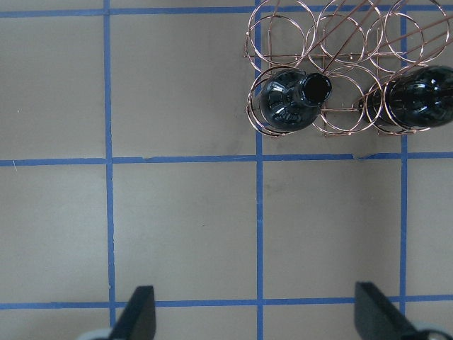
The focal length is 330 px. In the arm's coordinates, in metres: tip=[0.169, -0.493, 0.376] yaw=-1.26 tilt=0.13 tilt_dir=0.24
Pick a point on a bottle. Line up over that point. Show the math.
Bottle: pixel (299, 88)
Going straight down, the gripper lands at: (234, 210)
Offset right in the picture ≈ 0.053 m
Offset up in the picture ≈ 0.129 m
Picture right, in the arm's axes = (cos(yaw), sin(yaw)) = (cos(-1.26), sin(-1.26)) = (0.306, -0.952)
Picture up, in the arm's axes = (-sin(yaw), cos(yaw)) = (0.952, 0.306)
Move = offset right * picture right + offset up * picture up = 0.053 * (0.306, -0.952) + 0.129 * (0.952, 0.306) = (0.139, -0.011) m
Target = tip + move = (0.169, -0.493) + (0.139, -0.011) = (0.308, -0.504) m
Length of the move = sqrt(0.139^2 + (-0.011)^2) = 0.139 m
Lined up already (within 0.02 m)? 0.139 >= 0.02, so no
